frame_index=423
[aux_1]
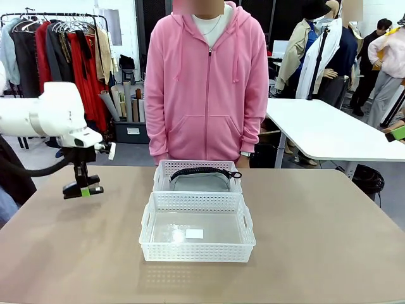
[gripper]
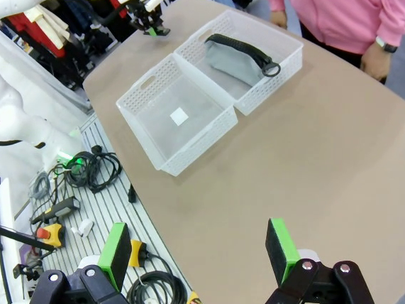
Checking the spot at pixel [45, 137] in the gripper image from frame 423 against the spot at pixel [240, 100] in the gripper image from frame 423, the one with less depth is the spot at pixel [240, 100] in the gripper image from frame 423.
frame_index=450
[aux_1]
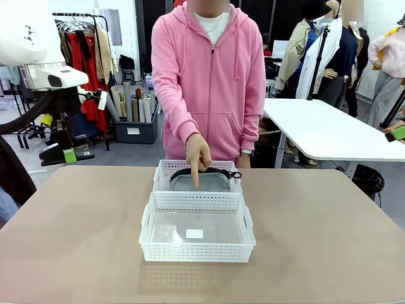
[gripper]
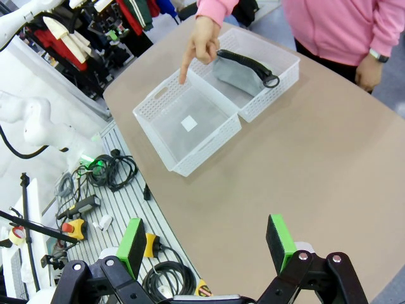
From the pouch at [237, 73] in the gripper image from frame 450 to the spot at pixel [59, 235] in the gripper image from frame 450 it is 790 mm.
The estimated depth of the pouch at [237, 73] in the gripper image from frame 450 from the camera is 598 mm.
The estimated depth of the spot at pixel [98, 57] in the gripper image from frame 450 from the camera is 2937 mm.
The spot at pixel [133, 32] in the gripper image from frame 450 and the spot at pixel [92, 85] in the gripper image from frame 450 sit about 786 mm from each other.
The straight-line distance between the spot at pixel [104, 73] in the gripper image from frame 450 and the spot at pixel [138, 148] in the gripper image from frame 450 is 2716 mm.
